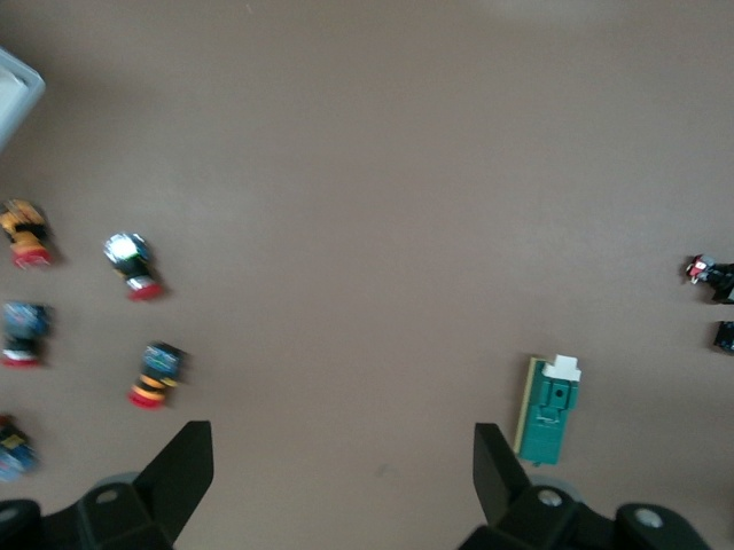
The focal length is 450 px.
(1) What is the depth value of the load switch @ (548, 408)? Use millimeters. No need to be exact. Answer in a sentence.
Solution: From the viewpoint of this photo, the load switch @ (548, 408) is 509 mm away.
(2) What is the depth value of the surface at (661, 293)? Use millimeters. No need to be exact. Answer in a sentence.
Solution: From the viewpoint of this photo, the surface at (661, 293) is 546 mm away.
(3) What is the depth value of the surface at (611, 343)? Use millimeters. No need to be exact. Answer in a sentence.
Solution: From the viewpoint of this photo, the surface at (611, 343) is 547 mm away.
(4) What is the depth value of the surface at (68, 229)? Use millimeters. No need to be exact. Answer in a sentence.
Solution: From the viewpoint of this photo, the surface at (68, 229) is 560 mm away.
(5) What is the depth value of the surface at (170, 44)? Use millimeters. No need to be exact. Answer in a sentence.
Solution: From the viewpoint of this photo, the surface at (170, 44) is 554 mm away.
